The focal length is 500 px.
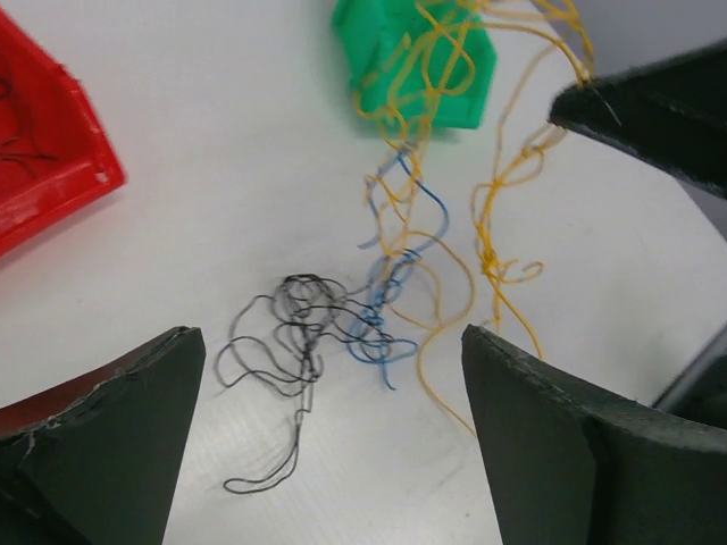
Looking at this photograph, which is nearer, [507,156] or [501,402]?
[501,402]

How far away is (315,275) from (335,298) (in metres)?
0.024

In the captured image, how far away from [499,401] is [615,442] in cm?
4.8

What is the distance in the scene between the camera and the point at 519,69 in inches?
24.10

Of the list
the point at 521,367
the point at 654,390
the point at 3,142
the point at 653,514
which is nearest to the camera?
the point at 653,514

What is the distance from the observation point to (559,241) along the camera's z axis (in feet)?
1.684

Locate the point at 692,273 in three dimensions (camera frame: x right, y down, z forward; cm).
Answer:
(37.2, 0.1, 57.6)

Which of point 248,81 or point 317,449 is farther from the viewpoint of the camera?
point 248,81

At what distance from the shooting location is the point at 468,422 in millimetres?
391

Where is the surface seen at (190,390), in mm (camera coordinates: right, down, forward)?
(-49, 33, 136)

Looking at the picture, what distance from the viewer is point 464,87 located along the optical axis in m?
0.492

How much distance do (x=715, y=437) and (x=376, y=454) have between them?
306 millimetres

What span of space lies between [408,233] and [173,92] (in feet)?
0.772

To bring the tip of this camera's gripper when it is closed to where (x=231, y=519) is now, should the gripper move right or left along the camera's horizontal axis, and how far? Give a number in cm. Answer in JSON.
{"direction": "left", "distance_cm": 7.3}

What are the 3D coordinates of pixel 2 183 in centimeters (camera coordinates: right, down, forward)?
(-24.8, -6.1, 32.3)

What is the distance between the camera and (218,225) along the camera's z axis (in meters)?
0.376

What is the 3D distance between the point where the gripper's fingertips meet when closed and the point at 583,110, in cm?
16.6

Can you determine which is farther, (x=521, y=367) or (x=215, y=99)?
(x=215, y=99)

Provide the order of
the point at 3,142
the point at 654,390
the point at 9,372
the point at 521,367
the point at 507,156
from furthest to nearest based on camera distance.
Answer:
the point at 507,156, the point at 654,390, the point at 3,142, the point at 9,372, the point at 521,367

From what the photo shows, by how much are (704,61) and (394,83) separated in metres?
0.276

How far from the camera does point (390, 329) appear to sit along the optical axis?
1.303ft

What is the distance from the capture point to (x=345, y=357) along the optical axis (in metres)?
0.373

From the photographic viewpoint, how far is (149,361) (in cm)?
10.6

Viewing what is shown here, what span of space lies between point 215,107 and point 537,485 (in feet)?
1.334

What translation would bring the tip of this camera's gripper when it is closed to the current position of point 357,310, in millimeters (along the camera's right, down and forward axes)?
(4, 11, 244)

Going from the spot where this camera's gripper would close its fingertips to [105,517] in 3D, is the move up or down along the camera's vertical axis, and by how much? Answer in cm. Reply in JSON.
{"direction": "down", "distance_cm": 2.4}

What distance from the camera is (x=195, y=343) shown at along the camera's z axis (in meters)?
0.142
